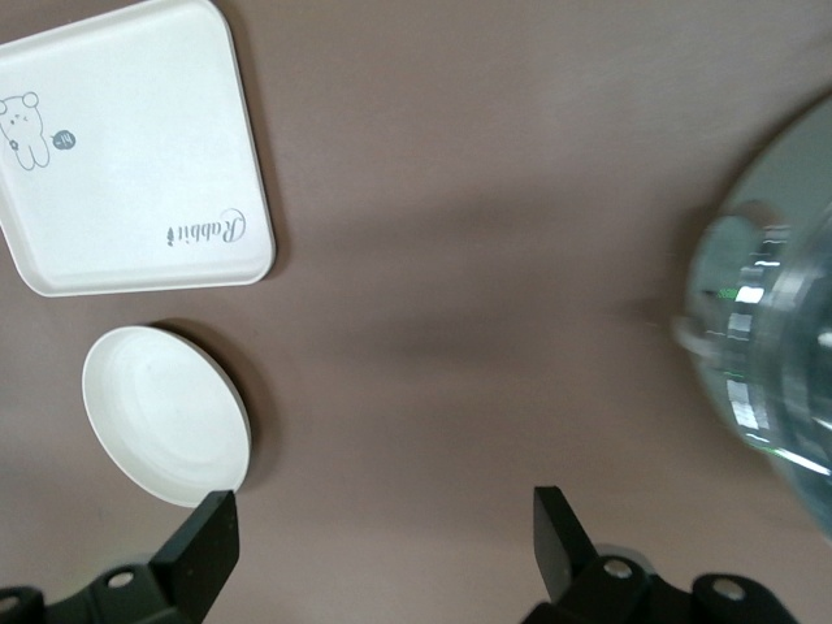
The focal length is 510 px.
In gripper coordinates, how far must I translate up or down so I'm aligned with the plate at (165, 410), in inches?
It's 3.1 in down.
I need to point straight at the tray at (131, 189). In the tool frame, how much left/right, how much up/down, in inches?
Shift 9.4 in left and 5.4 in up.
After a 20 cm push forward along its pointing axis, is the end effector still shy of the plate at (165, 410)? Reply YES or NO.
YES
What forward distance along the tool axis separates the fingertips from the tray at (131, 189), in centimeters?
Estimated 29.7 cm.
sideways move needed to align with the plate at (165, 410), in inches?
Maybe 9.7 in left.
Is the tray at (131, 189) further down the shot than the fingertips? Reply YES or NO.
NO.
